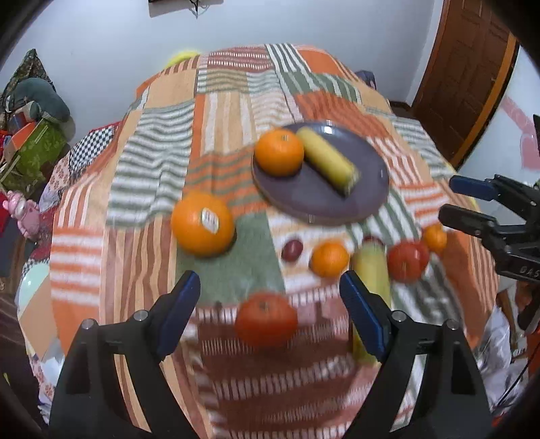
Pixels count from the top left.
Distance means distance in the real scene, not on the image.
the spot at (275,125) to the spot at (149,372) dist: 35.4 cm
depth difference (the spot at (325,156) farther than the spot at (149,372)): 20.6 cm
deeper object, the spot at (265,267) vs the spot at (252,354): The spot at (265,267)
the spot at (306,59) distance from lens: 48.7 cm
